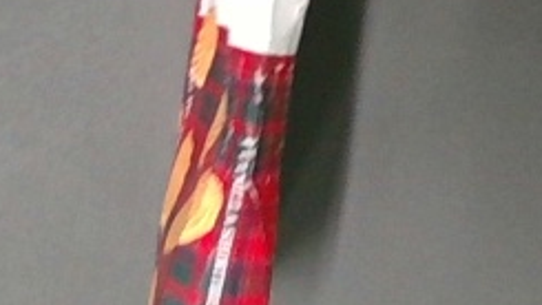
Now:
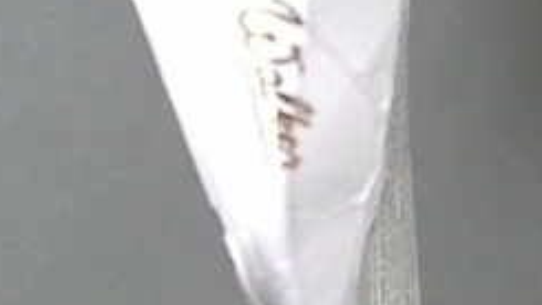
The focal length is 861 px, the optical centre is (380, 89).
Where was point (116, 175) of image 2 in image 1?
out of view
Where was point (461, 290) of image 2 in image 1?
[379, 171]
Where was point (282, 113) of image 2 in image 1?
moved
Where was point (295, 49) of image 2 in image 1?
moved
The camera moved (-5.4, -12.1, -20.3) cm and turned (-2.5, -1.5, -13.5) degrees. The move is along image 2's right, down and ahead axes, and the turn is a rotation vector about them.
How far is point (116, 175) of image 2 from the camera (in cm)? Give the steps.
Same point in image 1: out of view, so can't triangulate
Estimated depth ≈ 56.4 cm
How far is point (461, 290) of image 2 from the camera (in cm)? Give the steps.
Same point in image 1: (379, 171)
Lens distortion: small
Without the rotation = (379, 171) rotated by (2.5, 1.5, 13.5) degrees = (387, 134)
Disparity in y = 134 − 290 = -156 px
Pixels from centre = 134 − 89 = 45 px
Depth = (focal length × move down − pixels from centre × move ahead) ÷ disparity = (861 × (-12.1) − 45 × (-20.3)) ÷ (-156) = (-10418.1 − (-913.5)) ÷ (-156) = -9504.6 ÷ (-156) = 60.9 cm
